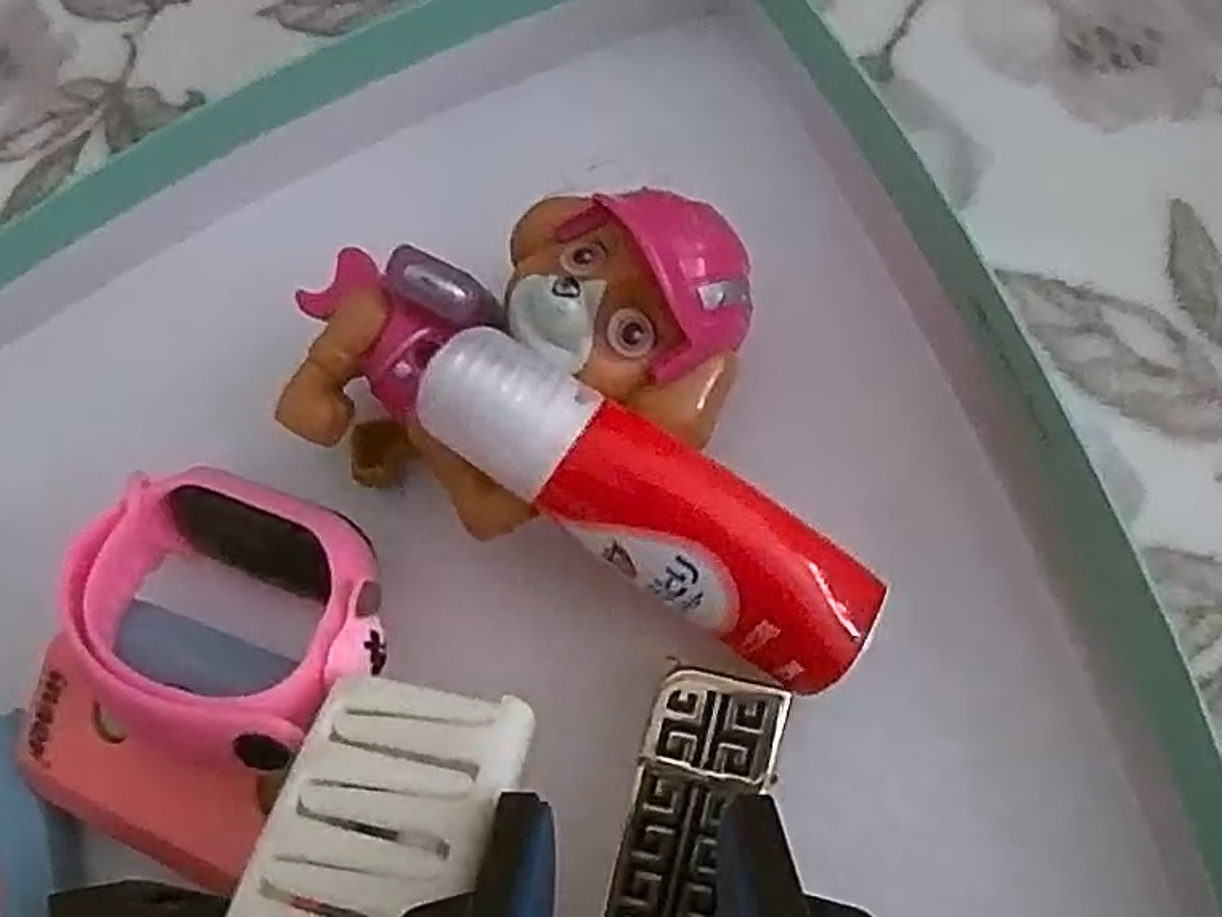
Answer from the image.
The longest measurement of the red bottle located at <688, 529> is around 0.076 m.
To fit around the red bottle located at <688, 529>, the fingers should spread 0.020 m.
